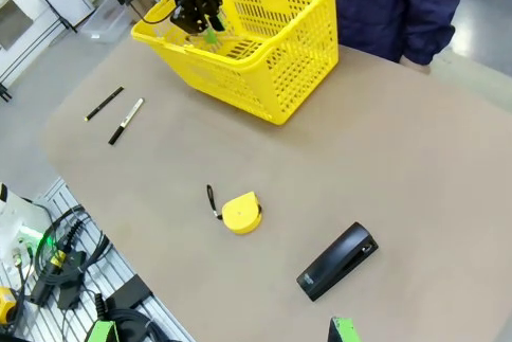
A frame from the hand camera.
(1) Viewing this photo upside down, on which side of the black stapler at [355, 244] does the tape measure at [240, 214] appear: left or right?
Solution: right
(2) Sharing only one half of the picture, left or right, which half would mostly leave out the black stapler at [355, 244]?
Solution: left
